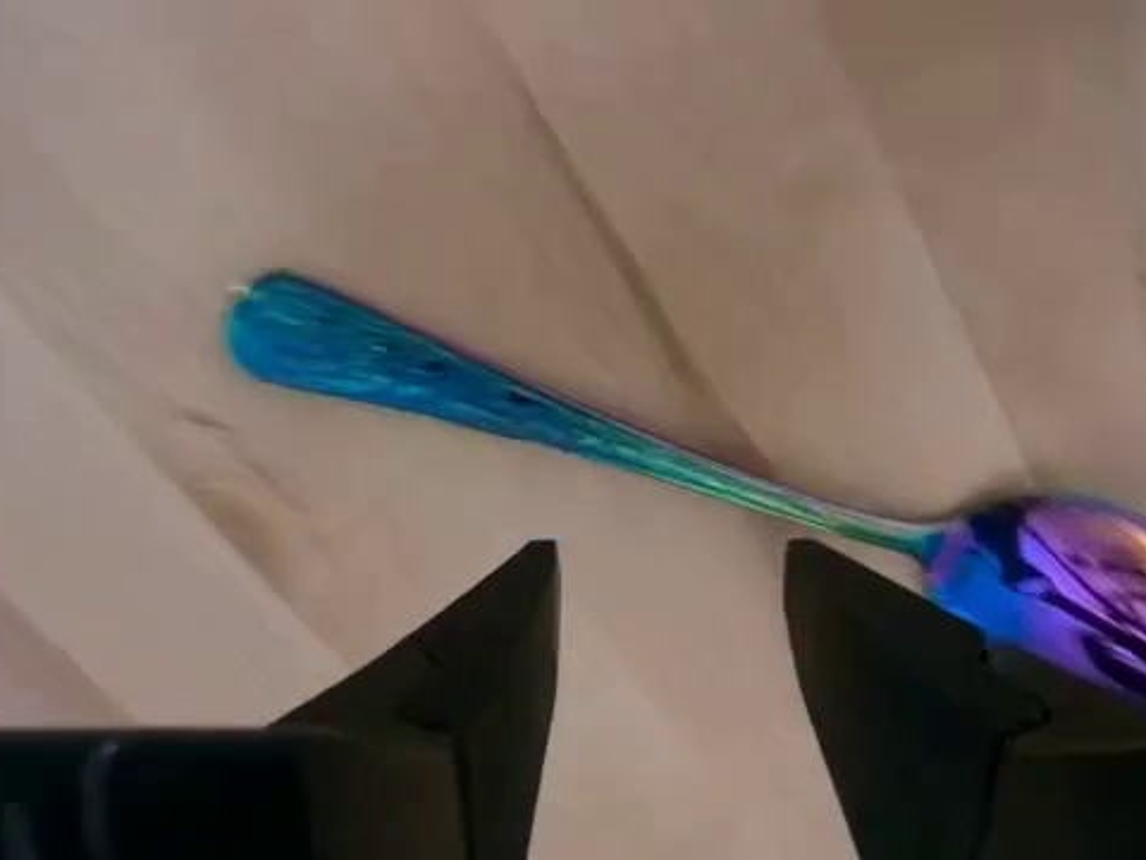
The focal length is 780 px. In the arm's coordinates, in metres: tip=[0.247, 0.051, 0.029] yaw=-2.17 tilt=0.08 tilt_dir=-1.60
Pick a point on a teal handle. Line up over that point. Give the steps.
Teal handle: at (641, 450)
Spot straight below the gripper: (655, 469)
Error right in the image ≈ -0.003 m
Error up in the image ≈ 0.004 m
Image right, in the arm's axes = (cos(yaw), sin(yaw)) = (cos(-2.17), sin(-2.17)) = (-0.564, -0.826)
Image up, in the arm's axes = (-sin(yaw), cos(yaw)) = (0.826, -0.564)
Move = error right × image right + error up × image up = -0.003 × (-0.564, -0.826) + 0.004 × (0.826, -0.564) = (0.005, 0.000) m
New position = tip + move = (0.247, 0.051) + (0.005, 0.000) = (0.252, 0.051) m
Distance to move = √(0.005² + 0.000²) = 0.005 m
Lined up to begin with (within 0.02 m)? 0.005 < 0.02, so yes
